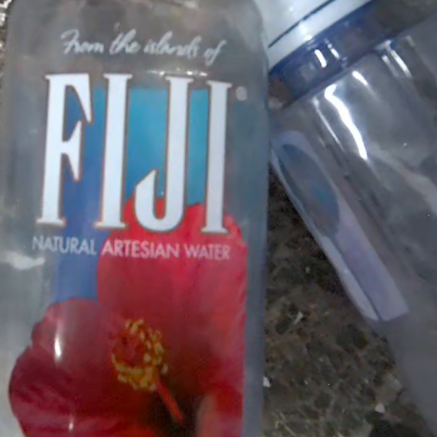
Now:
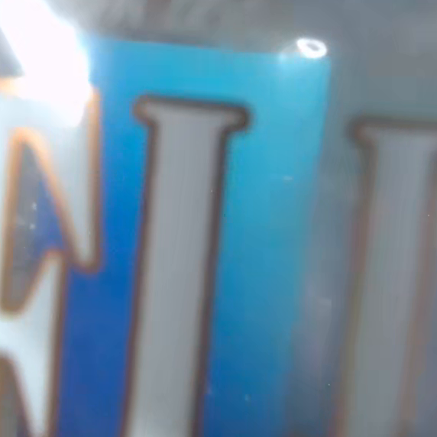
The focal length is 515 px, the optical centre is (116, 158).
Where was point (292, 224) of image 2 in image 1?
moved
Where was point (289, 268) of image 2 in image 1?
moved
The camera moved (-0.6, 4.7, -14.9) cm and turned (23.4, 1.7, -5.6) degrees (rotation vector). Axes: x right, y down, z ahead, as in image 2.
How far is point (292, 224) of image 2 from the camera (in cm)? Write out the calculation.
In image 1: it moved, so can't triangulate
Depth ≈ 5.4 cm
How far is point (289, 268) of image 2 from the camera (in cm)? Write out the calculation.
In image 1: it moved, so can't triangulate
Depth ≈ 5.3 cm
